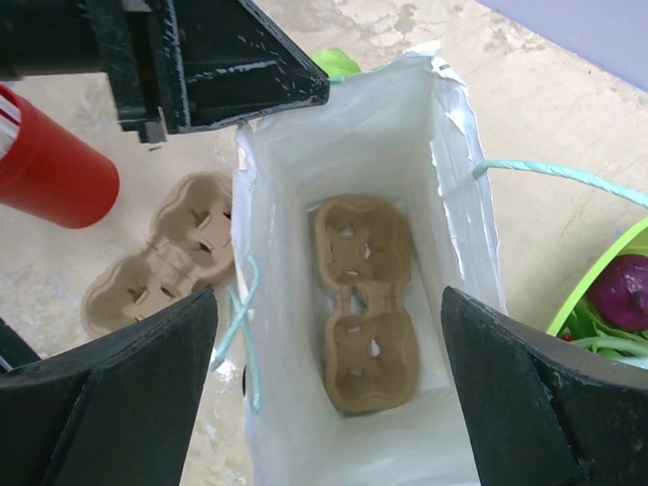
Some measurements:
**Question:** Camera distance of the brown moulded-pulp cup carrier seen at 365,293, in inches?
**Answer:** Around 15.4 in.

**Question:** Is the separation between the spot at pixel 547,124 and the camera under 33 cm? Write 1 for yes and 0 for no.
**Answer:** 0

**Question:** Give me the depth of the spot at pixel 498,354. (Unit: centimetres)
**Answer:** Roughly 9.8 cm.

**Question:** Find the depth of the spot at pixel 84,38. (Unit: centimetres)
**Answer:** I'd estimate 14.1 cm.

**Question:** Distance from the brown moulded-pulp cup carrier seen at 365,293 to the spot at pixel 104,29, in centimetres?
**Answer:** Around 30.5 cm, point to point.

